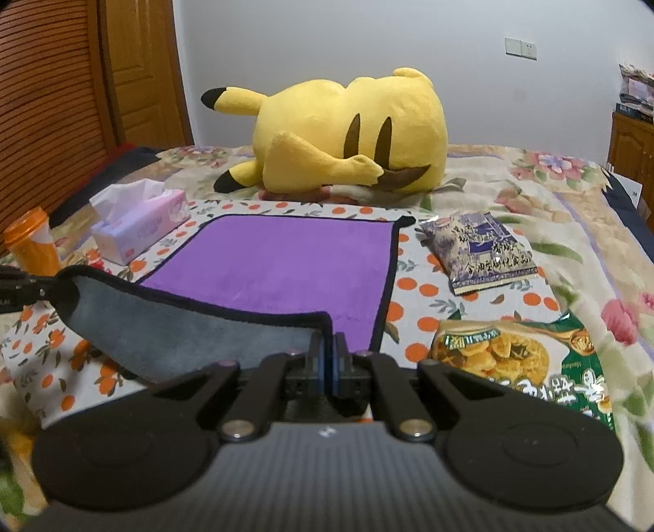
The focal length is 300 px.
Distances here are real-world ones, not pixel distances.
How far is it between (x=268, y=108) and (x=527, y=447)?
0.629m

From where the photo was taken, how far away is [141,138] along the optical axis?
1.395 metres

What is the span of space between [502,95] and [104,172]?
68.49 inches

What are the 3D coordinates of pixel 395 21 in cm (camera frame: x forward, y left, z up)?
(110.8, -33.0, 123.5)

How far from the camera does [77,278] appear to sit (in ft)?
0.621

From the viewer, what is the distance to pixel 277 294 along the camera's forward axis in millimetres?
308

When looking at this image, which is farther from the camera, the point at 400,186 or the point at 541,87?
the point at 541,87

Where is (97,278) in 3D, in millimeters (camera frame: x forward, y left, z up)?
(185, 180, -7)

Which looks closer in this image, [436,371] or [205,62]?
[436,371]

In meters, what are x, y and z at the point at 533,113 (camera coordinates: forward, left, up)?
(1.145, -1.055, 0.801)

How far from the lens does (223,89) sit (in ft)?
1.824

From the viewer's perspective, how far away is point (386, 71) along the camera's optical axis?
1294 millimetres

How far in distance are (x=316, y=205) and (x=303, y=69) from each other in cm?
134.8

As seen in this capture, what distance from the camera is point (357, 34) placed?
120.8cm

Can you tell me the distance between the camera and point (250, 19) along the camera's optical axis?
125.8 cm

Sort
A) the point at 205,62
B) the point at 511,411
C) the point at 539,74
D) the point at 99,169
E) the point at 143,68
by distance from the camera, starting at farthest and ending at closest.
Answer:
the point at 205,62
the point at 143,68
the point at 539,74
the point at 99,169
the point at 511,411

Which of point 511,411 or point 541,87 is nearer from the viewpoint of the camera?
point 511,411

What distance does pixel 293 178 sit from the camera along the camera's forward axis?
0.510m

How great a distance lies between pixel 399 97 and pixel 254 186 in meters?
0.375

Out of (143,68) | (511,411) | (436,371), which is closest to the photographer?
(511,411)

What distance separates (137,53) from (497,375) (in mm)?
2045

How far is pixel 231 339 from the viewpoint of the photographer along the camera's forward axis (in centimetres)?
17.4

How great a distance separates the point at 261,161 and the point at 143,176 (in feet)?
1.452
